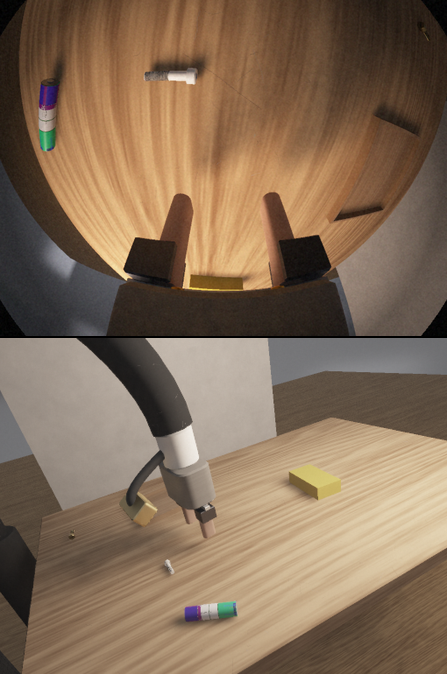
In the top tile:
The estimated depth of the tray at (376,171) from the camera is 119mm.
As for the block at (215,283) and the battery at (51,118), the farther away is the block.
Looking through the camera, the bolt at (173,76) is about 74mm away.
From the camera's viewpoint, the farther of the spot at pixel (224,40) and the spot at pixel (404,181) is the spot at pixel (404,181).
